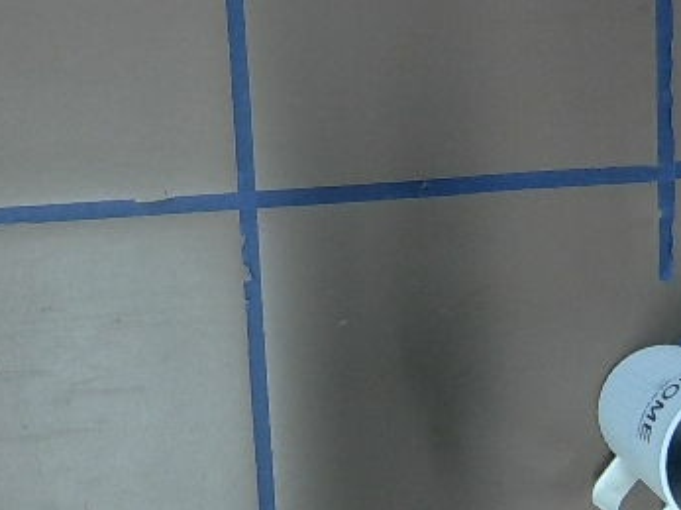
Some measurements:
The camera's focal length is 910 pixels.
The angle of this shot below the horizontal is 82°.
